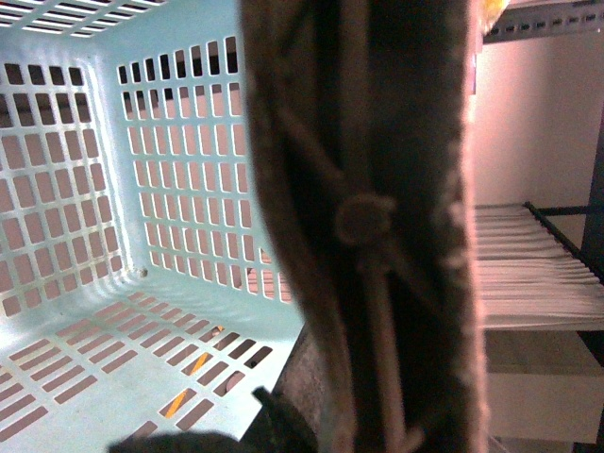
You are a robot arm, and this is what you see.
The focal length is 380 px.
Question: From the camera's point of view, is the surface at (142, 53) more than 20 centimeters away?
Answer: yes

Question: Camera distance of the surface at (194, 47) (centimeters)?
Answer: about 28.4 centimeters

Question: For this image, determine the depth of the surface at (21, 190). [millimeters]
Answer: about 267 millimeters

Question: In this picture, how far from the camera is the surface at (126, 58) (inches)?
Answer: about 11.1 inches

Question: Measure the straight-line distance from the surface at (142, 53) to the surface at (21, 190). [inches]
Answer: about 5.2 inches

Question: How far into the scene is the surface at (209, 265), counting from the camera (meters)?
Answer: about 0.330 meters

